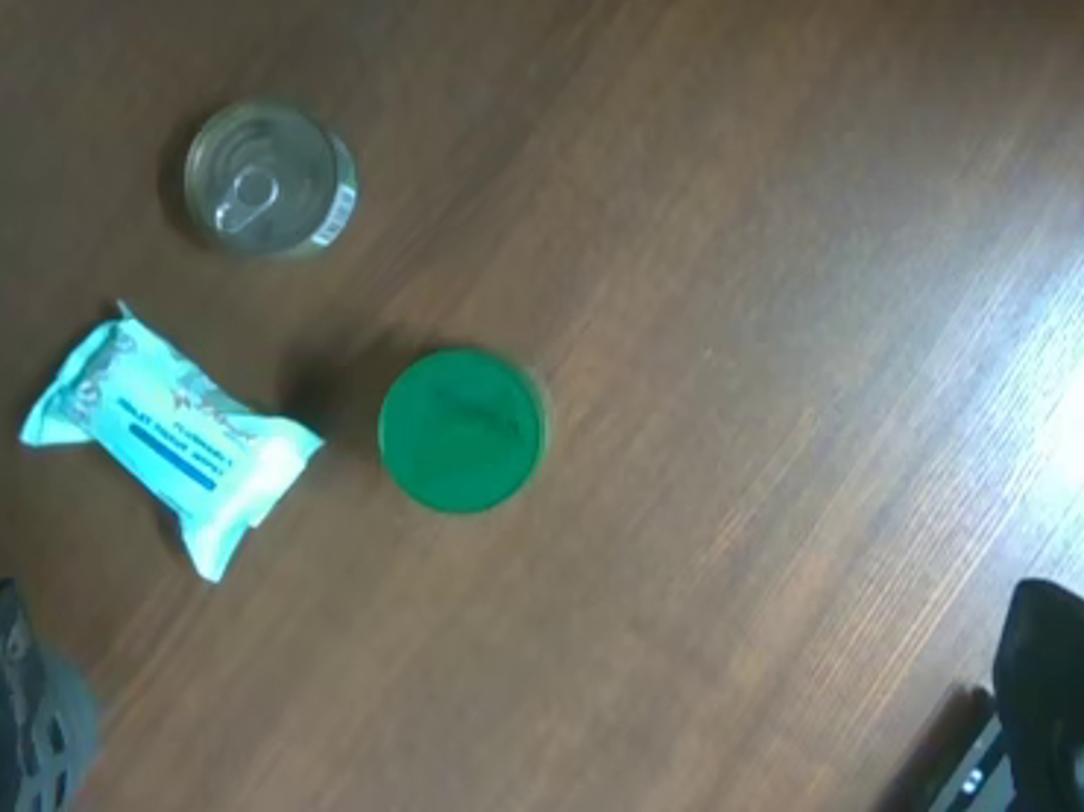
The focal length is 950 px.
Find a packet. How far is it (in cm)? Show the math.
Pixel: (215, 455)
Endpoints: (65, 360), (266, 512)
Apparent size = √((266 − 65)² + (512 − 360)²) = 252 px
Real size ≈ 12.6 cm
Distance = focal length × real size ÷ apparent size = 950 × 12.6 ÷ 252 = 47.5 cm
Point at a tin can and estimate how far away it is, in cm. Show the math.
Pixel: (273, 183)
Endpoints: (186, 178), (355, 178)
Apparent size = 355 − 186 = 169 px
Real size ≈ 8.0 cm
Distance = focal length × real size ÷ apparent size = 950 × 8.0 ÷ 169 = 45.0 cm
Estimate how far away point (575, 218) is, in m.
0.465
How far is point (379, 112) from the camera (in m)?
0.477
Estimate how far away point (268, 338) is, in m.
0.474
